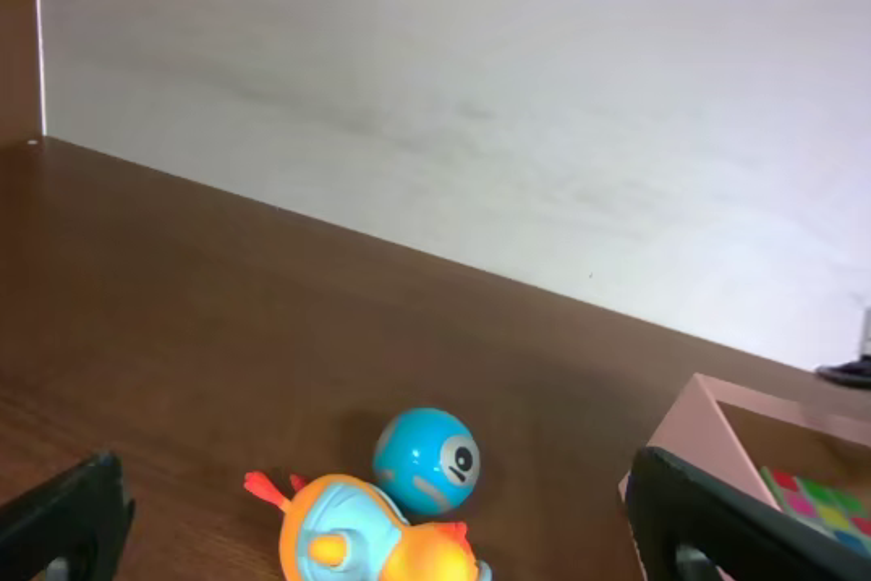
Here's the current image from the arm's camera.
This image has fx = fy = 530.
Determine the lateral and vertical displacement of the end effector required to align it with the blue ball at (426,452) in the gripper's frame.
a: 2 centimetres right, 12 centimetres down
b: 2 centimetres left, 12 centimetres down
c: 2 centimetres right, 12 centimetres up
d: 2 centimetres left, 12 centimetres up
a
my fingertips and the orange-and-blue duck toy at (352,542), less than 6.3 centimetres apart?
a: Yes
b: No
b
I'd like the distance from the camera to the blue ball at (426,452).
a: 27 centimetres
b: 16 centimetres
a
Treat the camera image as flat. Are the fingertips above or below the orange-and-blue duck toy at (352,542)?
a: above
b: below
a
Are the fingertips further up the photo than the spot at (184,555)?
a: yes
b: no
a
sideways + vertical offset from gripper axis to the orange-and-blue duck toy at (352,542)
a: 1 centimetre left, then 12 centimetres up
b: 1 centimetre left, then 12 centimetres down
b
